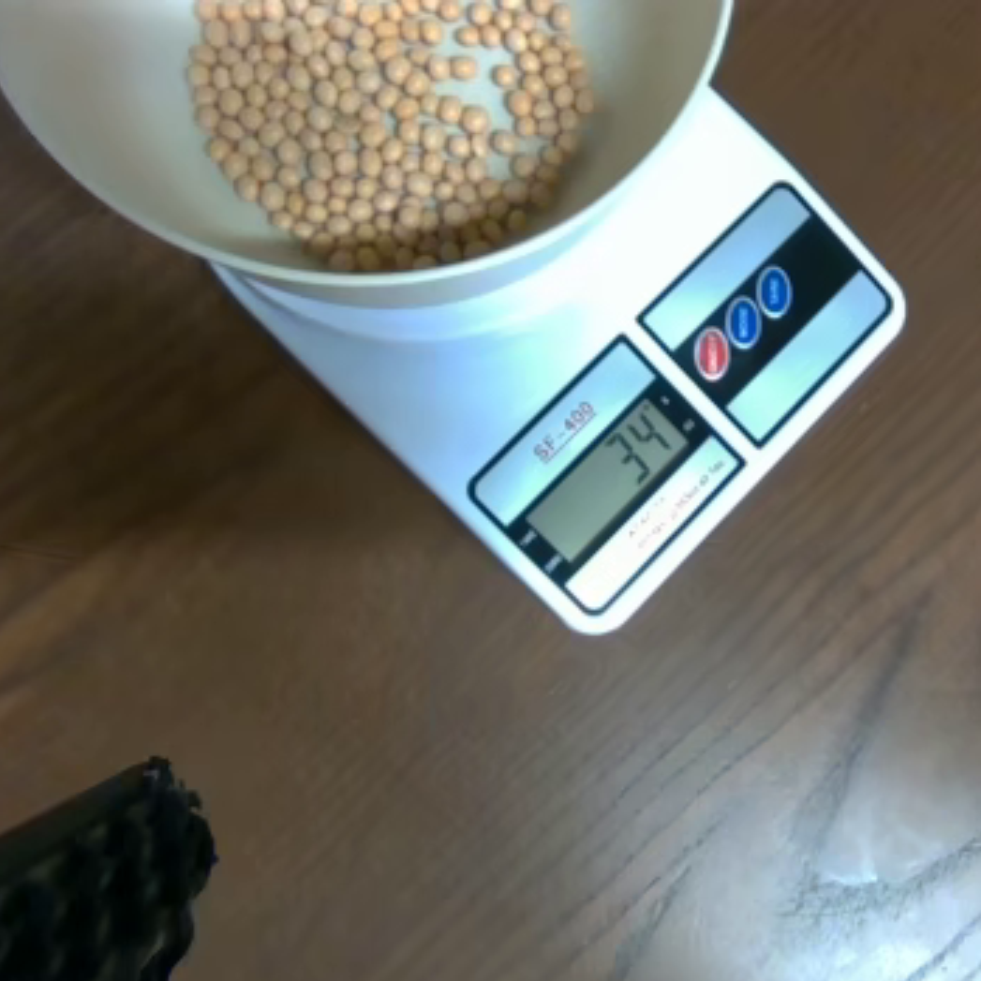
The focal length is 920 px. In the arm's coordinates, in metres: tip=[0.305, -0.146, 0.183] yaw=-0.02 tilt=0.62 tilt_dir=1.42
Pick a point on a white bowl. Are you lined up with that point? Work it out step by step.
White bowl: pixel (88, 57)
Where the gripper would land, going straight down: (558, 713)
Error right in the image ≈ -0.121 m
Error up in the image ≈ 0.160 m
Image right, in the arm's axes = (cos(yaw), sin(yaw)) = (cos(-0.02), sin(-0.02)) = (1.000, -0.020)
Image up, in the arm's axes = (-sin(yaw), cos(yaw)) = (0.020, 1.000)
Move = error right * image right + error up * image up = -0.121 * (1.000, -0.020) + 0.160 * (0.020, 1.000) = (-0.118, 0.162) m
Target = tip + move = (0.305, -0.146) + (-0.118, 0.162) = (0.187, 0.016) m
Length of the move = sqrt((-0.118)^2 + 0.162^2) = 0.200 m
Lined up (within 0.02 m)? 0.200 >= 0.02, so no
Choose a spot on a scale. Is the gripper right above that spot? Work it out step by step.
Scale: pixel (594, 397)
Where the gripper would land, going straight down: (558, 713)
Error right in the image ≈ 0.007 m
Error up in the image ≈ 0.094 m
Image right, in the arm's axes = (cos(yaw), sin(yaw)) = (cos(-0.02), sin(-0.02)) = (1.000, -0.020)
Image up, in the arm's axes = (-sin(yaw), cos(yaw)) = (0.020, 1.000)
Move = error right * image right + error up * image up = 0.007 * (1.000, -0.020) + 0.094 * (0.020, 1.000) = (0.009, 0.094) m
Target = tip + move = (0.305, -0.146) + (0.009, 0.094) = (0.314, -0.052) m
Length of the move = sqrt(0.009^2 + 0.094^2) = 0.094 m
Lined up (within 0.02 m)? 0.094 >= 0.02, so no
